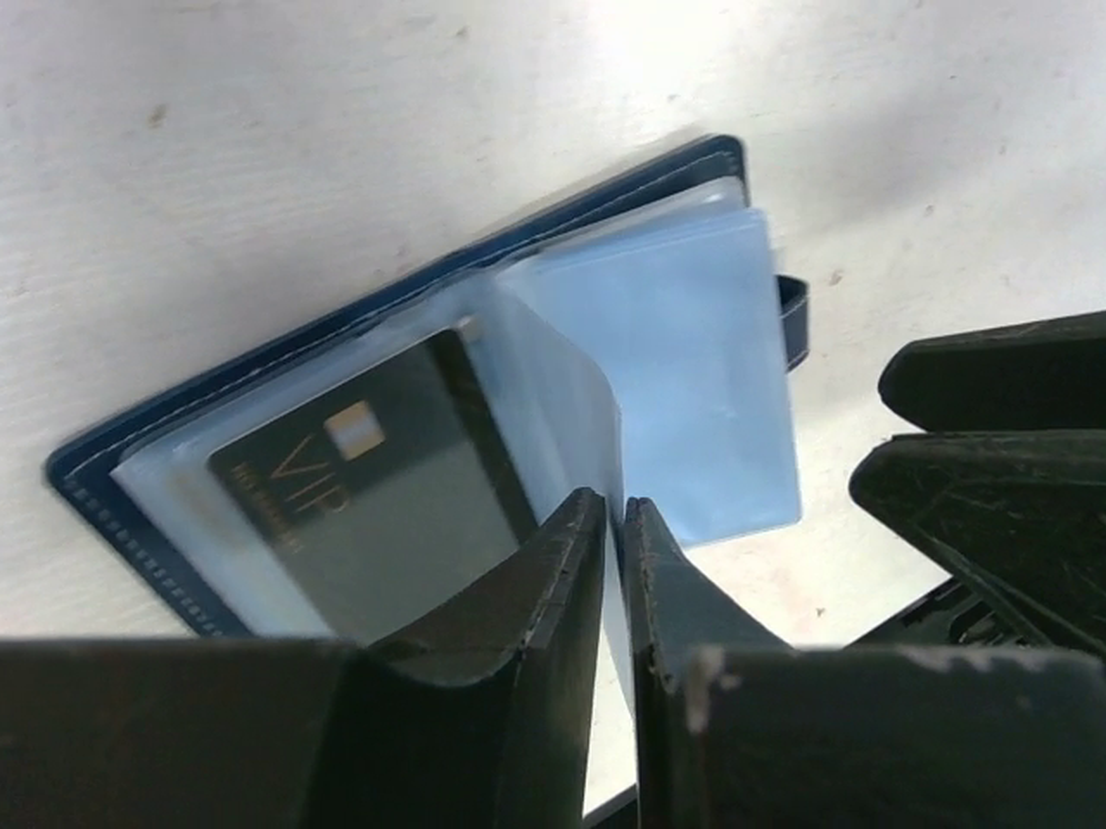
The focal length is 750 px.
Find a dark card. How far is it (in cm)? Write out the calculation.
Position in the image: (370, 482)
Opposite edges: (276, 555), (500, 436)
Apparent span = sqrt((500 - 276)**2 + (555 - 436)**2) = 254 px
Actual span ~ 5.4 cm
Depth = focal length * actual span / apparent span = 750 * 5.4 / 254 = 15.9 cm
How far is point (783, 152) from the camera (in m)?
0.199
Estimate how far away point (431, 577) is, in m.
0.182
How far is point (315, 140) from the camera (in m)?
0.135
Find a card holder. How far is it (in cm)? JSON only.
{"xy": [705, 163], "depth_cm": 18.5}
